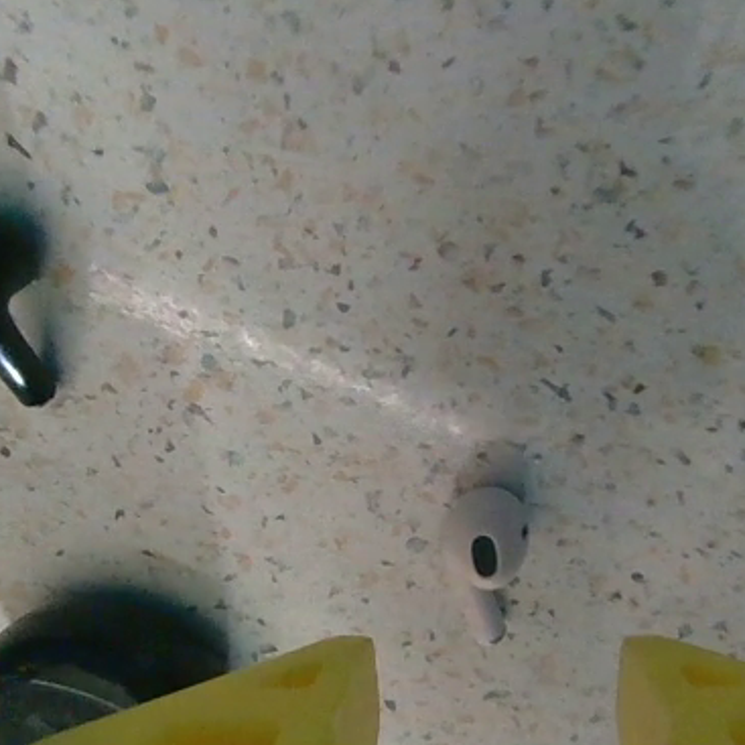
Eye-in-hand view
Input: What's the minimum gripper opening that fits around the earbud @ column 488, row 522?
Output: approx. 0.5 inches
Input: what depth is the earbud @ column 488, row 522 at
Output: approx. 4.7 inches
